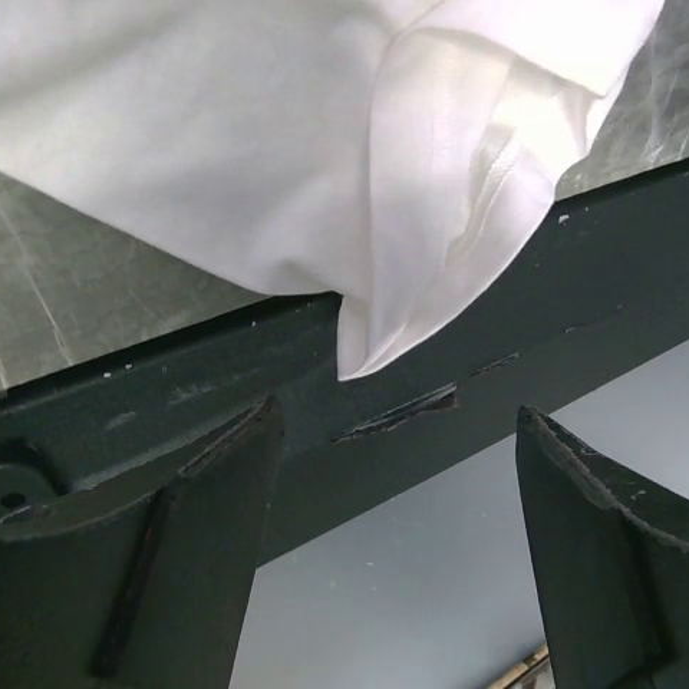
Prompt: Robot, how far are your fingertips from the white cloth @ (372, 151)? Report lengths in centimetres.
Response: Approx. 8.5 centimeters.

